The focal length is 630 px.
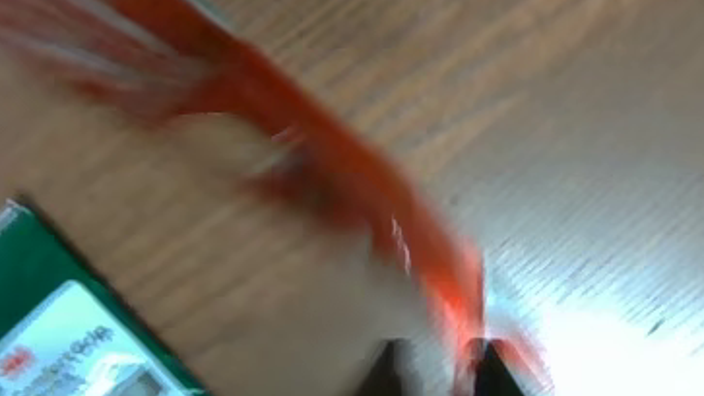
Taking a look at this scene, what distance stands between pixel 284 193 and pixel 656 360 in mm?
200

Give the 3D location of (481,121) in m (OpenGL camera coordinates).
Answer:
(0.061, 0.036, -0.288)

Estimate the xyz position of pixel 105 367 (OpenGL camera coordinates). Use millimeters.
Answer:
(-112, -78, -314)

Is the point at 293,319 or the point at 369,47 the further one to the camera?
the point at 293,319

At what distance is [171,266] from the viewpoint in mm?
314

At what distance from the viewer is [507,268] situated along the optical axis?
0.30 m

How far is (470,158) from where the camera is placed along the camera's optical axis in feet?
0.96

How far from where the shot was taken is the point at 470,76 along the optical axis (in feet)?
0.93

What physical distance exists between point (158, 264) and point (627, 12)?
250 millimetres

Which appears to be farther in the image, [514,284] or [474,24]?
[514,284]

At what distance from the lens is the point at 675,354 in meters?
0.30

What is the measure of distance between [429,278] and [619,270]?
0.303 feet

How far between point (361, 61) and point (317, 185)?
0.06 metres

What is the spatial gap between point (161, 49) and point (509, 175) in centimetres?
17.0

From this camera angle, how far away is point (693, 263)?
0.29 meters

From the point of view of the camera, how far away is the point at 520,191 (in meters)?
0.29

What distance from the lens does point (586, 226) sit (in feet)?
0.96

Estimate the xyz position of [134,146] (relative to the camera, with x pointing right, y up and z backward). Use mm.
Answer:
(-99, 24, -304)

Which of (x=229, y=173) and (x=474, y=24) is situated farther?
(x=229, y=173)

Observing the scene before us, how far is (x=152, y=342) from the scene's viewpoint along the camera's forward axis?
0.32 meters

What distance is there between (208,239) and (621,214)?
0.20 metres
